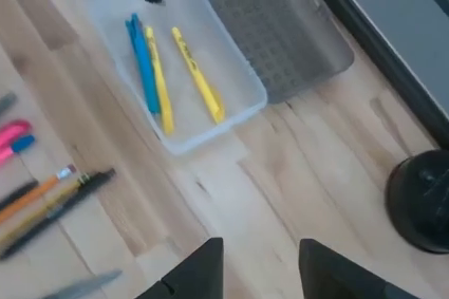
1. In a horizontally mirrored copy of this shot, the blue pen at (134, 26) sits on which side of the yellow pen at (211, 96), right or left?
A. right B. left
A. right
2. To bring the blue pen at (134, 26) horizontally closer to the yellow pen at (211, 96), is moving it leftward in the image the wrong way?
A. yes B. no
A. yes
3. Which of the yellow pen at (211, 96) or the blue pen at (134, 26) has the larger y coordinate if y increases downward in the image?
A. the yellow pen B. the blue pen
A. the yellow pen
